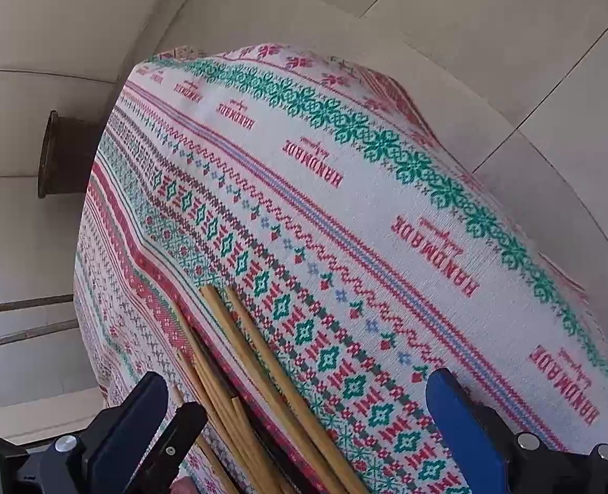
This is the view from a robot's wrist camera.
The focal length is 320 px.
range to the spot at x=278, y=16: 52.3cm
the spot at x=441, y=161 z-depth: 12.5cm
the spot at x=79, y=142 depth value: 69.7cm
less depth (the spot at x=385, y=207 vs the spot at x=507, y=186): The spot at x=385, y=207
the spot at x=351, y=185 distance to camera: 13.5cm
distance between the spot at x=441, y=161 and the spot at x=385, y=207: 3.3cm
the spot at x=293, y=24 depth estimate: 49.9cm
the spot at x=351, y=185 / the spot at x=79, y=142 distance: 88.6cm
